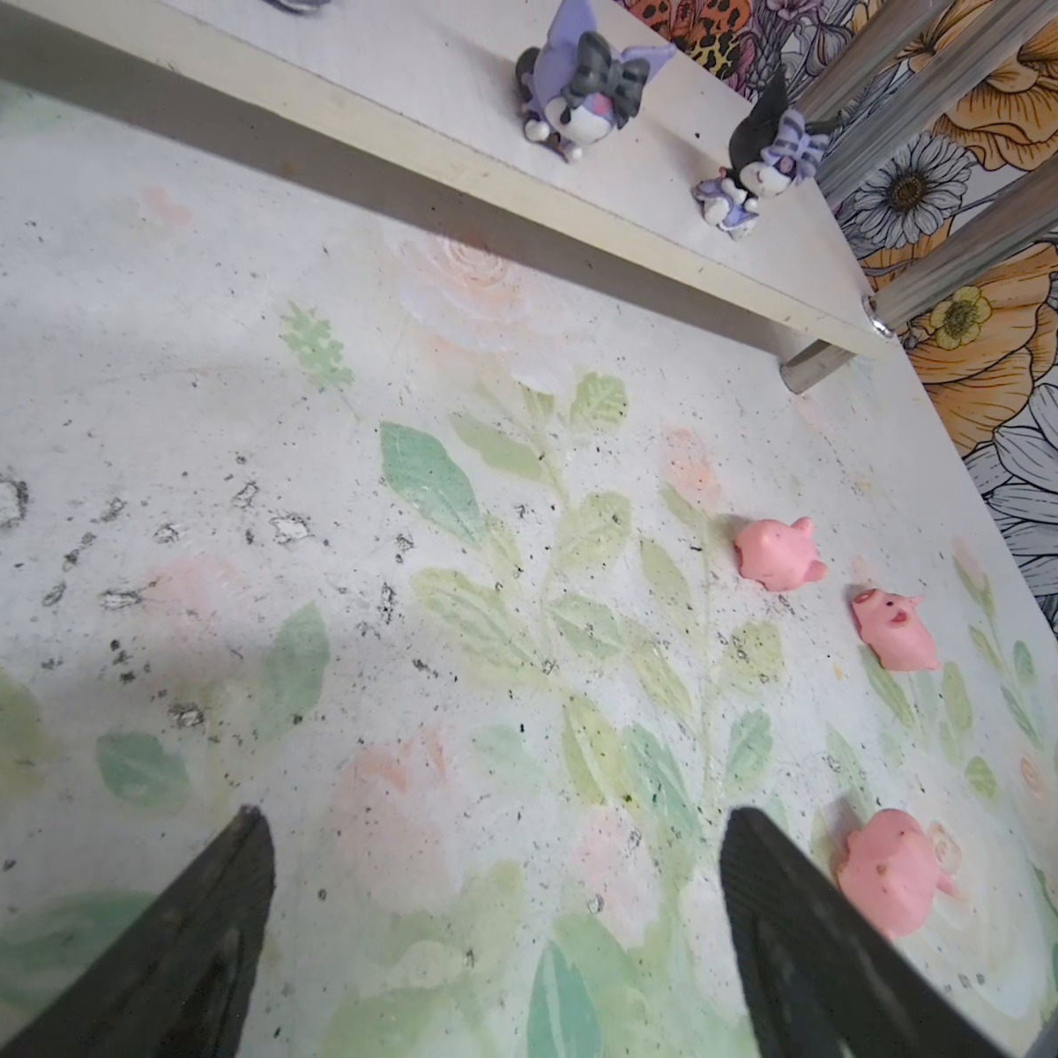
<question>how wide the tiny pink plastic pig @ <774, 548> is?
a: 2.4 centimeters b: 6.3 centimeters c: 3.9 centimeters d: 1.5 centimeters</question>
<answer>c</answer>
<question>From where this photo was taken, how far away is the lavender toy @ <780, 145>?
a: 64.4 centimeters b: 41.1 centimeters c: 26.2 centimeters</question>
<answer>c</answer>
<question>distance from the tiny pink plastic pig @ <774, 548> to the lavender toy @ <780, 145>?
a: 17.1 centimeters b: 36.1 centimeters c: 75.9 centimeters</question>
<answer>a</answer>
